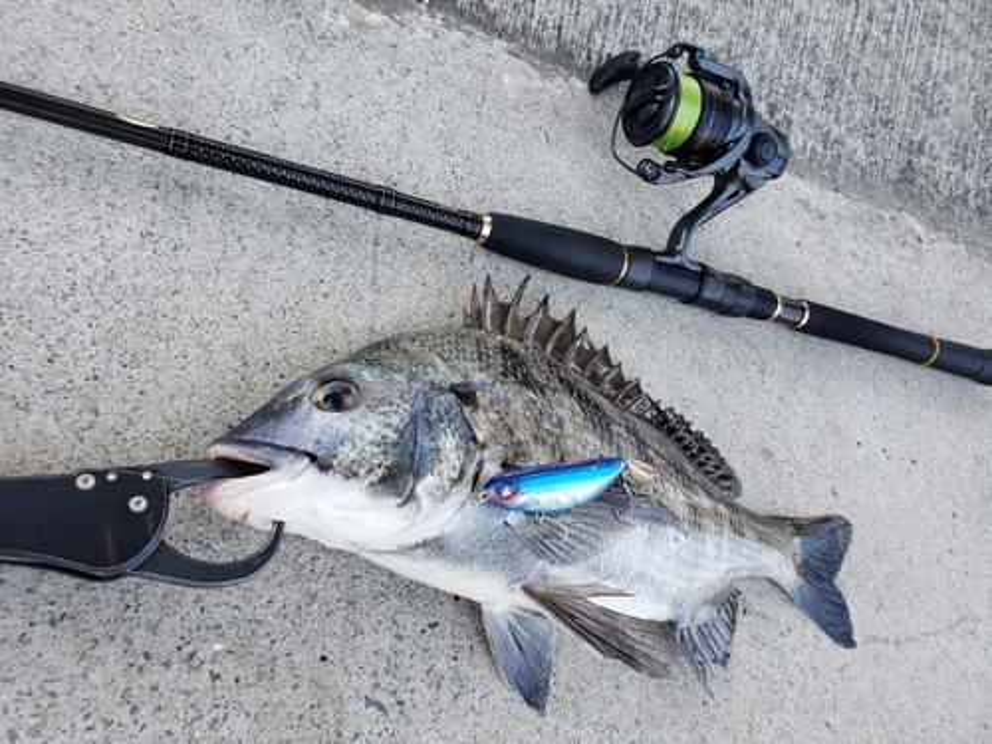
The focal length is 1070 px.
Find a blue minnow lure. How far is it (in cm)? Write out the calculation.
Position in the image: (552, 485)
Edge pixels: (485, 495), (625, 467)
Span in pixels = √((625 − 485)² + (495 − 467)²) = 143 px
Actual span ≈ 7.3 cm
Distance = focal length × actual span / span in pixels = 1070 × 7.3 / 143 = 54.6 cm
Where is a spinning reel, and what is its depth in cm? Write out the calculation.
Position in the image: (693, 131)
Edge pixels: (639, 52), (741, 199)
Span in pixels = √((741 − 639)² + (199 − 52)²) = 179 px
Actual span ≈ 11.8 cm
Distance = focal length × actual span / span in pixels = 1070 × 11.8 / 179 = 70.5 cm
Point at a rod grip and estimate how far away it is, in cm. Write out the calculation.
Position in the image: (554, 248)
Edge pixels: (483, 229), (627, 266)
Span in pixels = √((627 − 483)² + (266 − 229)²) = 149 px
Actual span ≈ 9.6 cm
Distance = focal length × actual span / span in pixels = 1070 × 9.6 / 149 = 68.9 cm
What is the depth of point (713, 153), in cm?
71.4
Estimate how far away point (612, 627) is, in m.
0.563
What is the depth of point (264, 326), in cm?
62.1
